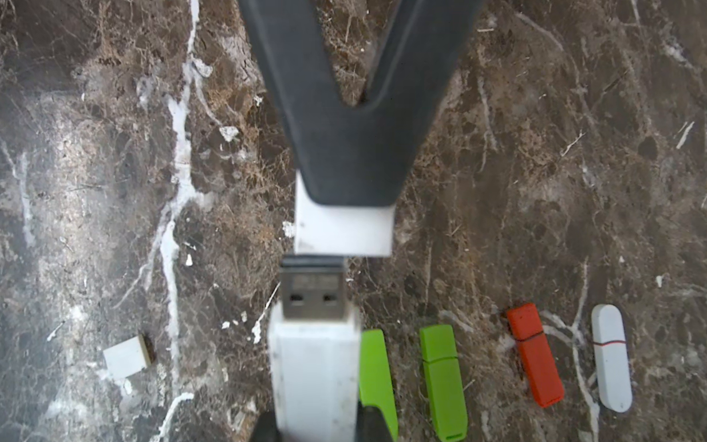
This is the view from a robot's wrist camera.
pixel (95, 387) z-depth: 188 millimeters.
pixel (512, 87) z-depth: 269 millimeters.
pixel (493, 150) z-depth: 260 millimeters.
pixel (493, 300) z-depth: 249 millimeters.
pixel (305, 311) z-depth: 75 millimeters.
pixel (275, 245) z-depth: 218 millimeters.
